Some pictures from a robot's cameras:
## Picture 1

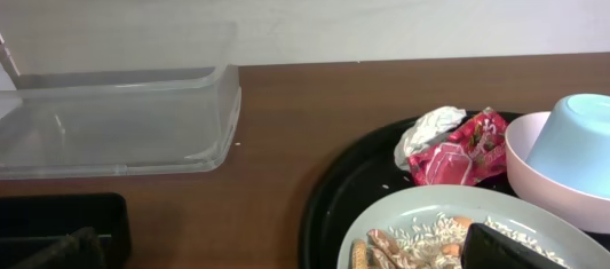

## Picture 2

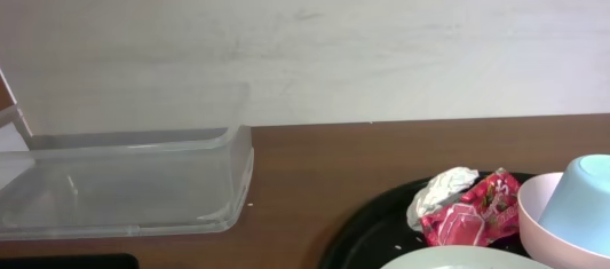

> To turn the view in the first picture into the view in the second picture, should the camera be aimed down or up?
up
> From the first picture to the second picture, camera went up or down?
up
